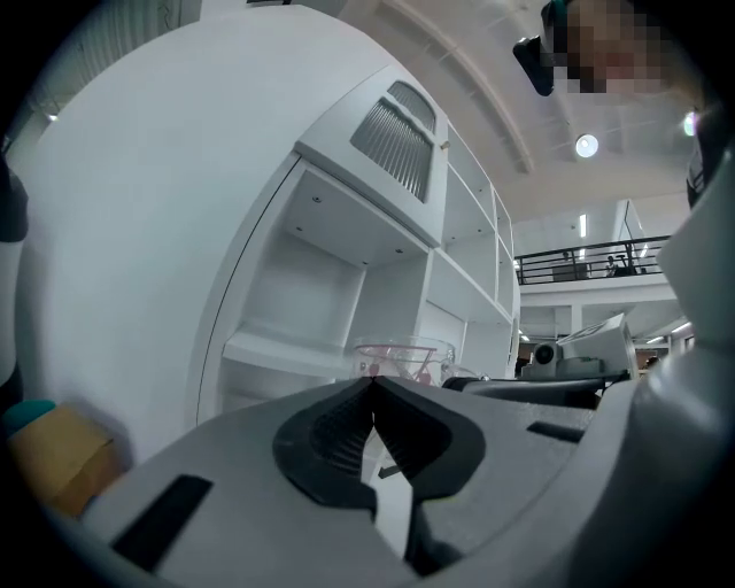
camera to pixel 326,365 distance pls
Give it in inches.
8.3 in
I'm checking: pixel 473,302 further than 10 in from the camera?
yes
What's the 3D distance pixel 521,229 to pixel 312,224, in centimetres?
497.0 cm
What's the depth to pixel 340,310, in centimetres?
47.8 cm
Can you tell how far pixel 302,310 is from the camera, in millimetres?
421 mm
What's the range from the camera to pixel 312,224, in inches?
13.0 in
